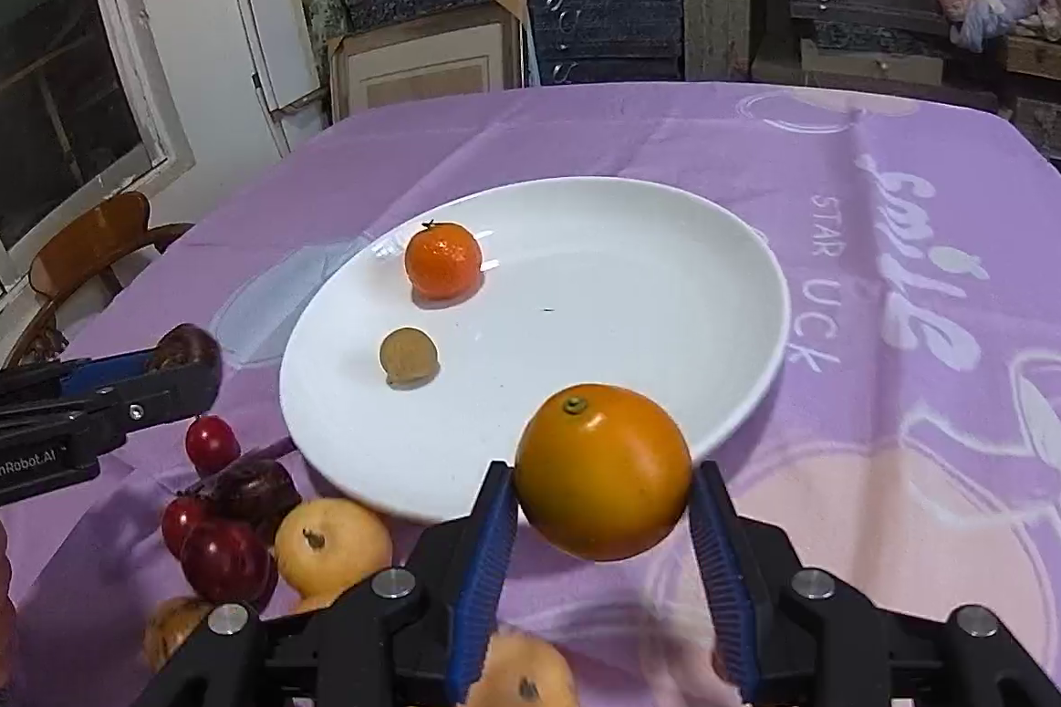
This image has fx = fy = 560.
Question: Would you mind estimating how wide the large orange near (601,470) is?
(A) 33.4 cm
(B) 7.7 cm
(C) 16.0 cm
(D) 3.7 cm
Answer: D

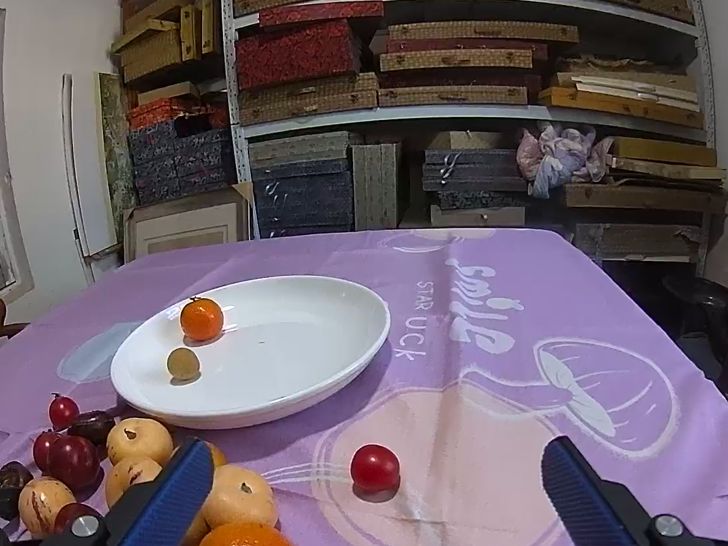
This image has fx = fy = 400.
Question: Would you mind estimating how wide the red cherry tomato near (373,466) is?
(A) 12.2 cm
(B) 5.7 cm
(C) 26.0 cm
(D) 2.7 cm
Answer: D

